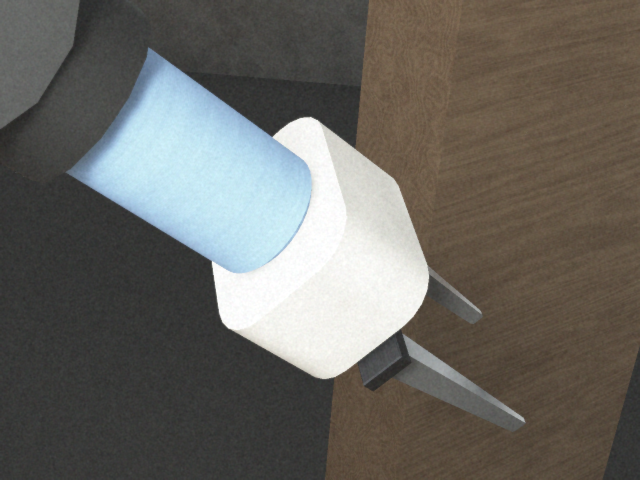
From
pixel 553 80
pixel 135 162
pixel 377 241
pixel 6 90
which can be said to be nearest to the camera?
pixel 6 90

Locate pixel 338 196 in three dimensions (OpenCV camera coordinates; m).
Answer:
(0.006, -0.014, 0.347)

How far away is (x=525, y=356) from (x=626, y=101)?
347mm

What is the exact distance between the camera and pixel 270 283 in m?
0.351

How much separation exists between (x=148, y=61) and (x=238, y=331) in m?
0.094

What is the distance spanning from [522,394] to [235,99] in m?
1.828

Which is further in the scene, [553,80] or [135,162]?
[553,80]

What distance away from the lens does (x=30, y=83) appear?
11.12 inches

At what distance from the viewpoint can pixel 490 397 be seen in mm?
408

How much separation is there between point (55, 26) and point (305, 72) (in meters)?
2.933

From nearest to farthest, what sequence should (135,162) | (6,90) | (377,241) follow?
(6,90), (135,162), (377,241)

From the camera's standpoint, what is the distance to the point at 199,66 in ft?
10.465

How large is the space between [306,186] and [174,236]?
4.6cm

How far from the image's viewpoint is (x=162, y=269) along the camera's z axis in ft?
7.549

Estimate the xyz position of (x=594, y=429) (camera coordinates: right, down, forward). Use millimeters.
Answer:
(399, 276, 1564)

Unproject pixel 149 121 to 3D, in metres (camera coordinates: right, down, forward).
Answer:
(-0.050, -0.035, 0.314)

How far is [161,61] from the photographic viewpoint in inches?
12.78

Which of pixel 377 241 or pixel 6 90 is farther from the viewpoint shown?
pixel 377 241

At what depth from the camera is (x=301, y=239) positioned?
350 mm

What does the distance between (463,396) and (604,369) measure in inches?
45.59

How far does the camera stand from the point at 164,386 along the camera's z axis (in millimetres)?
1976

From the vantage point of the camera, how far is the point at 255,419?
191.6cm

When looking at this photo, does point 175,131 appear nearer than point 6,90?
No
